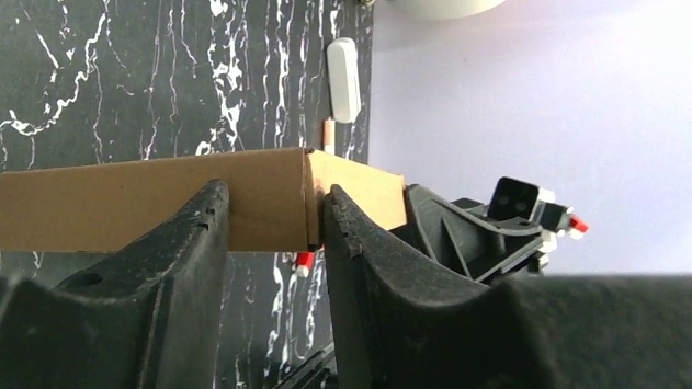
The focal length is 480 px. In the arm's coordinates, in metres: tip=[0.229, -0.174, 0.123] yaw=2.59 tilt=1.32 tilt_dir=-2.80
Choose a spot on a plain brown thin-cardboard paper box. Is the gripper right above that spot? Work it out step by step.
Plain brown thin-cardboard paper box: pixel (75, 208)
Spot straight below the gripper: (9, 177)
Gap right in the image: about -0.009 m (measured parallel to the ground, though from here the point appears right of the landing spot)
Gap up in the image: about -0.009 m
Image right, in the arm's axes = (cos(yaw), sin(yaw)) = (cos(2.59), sin(2.59)) = (-0.852, 0.524)
Image up, in the arm's axes = (-sin(yaw), cos(yaw)) = (-0.524, -0.852)
Move = gap right * image right + gap up * image up = -0.009 * (-0.852, 0.524) + (-0.009) * (-0.524, -0.852) = (0.012, 0.003) m
New position = tip + move = (0.229, -0.174) + (0.012, 0.003) = (0.241, -0.171) m
Distance to move = sqrt(0.012^2 + 0.003^2) = 0.012 m
Lined up (within 0.02 m)? 0.012 < 0.02, so yes
